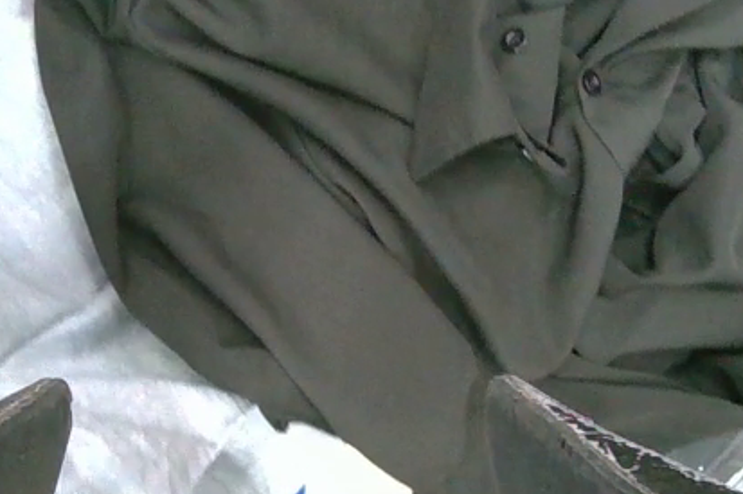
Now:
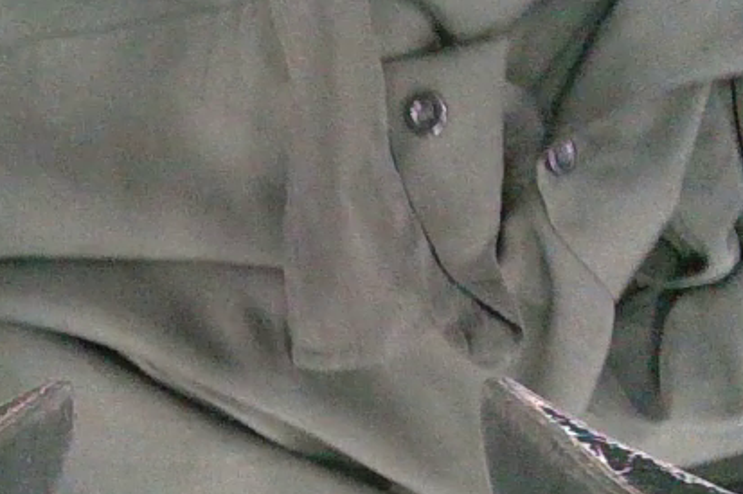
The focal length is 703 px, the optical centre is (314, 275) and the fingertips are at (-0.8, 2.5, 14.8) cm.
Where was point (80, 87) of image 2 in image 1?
out of view
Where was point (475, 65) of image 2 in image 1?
[544, 19]
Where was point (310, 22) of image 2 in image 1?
out of view
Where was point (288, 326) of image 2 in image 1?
[413, 153]
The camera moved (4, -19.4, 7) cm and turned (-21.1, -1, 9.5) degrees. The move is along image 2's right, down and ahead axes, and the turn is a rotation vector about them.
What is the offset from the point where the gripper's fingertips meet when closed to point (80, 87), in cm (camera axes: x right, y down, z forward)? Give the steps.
Match in image 1: out of view, so can't triangulate
Depth: about 18.4 cm
Right of the camera = (x - centre x) * depth / focal length = (80 - 314) * 18.4 / 703 = -6.1 cm
Down from the camera = (y - centre y) * depth / focal length = (87 - 275) * 18.4 / 703 = -4.9 cm
Offset = (right, down, depth) - fingertips = (-6.1, -4.9, 18.4) - (-0.8, 2.5, 14.8) = (-5.3, -7.4, 3.6) cm
Is that point where the fingertips would close? no
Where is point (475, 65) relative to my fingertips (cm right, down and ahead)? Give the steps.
Match in image 1: (544, 19)
Lens distortion: small
Corrected for the turn = (544, 19) rotated by (21.1, 1, -9.5) degrees = (537, -391)
Disparity in y = -391 - 65 = -456 px
Pixels from centre = -391 - 275 = -666 px
Depth = (focal length * move down - pixels from centre * move ahead) / disparity = (703 * (-19.4) - (-666) * 7) / (-456) = (-13638.2 - (-4662)) / (-456) = -8976.2 / (-456) = 19.7 cm
Right of the camera = (x - centre x) * depth / focal length = (475 - 314) * 19.7 / 703 = 4.5 cm
Down from the camera = (y - centre y) * depth / focal length = (65 - 275) * 19.7 / 703 = -5.9 cm
Offset = (right, down, depth) - fingertips = (4.5, -5.9, 19.7) - (-0.8, 2.5, 14.8) = (5.3, -8.4, 4.9) cm
Is that point where the fingertips would close? no
